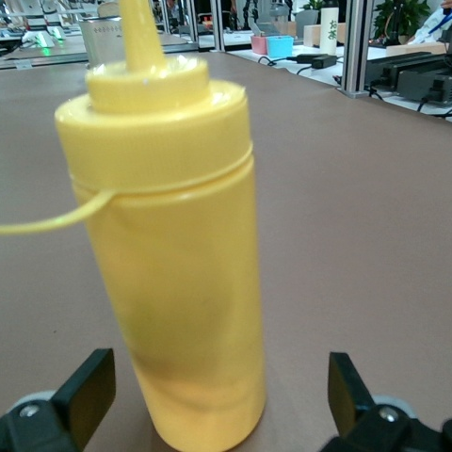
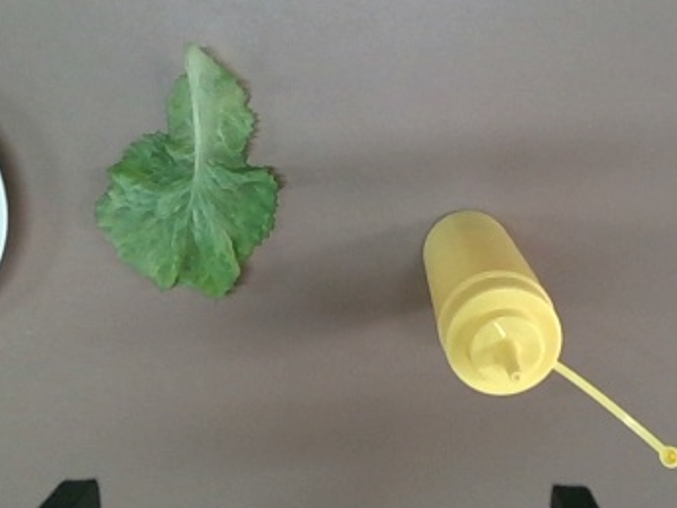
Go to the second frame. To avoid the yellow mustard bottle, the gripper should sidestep left.
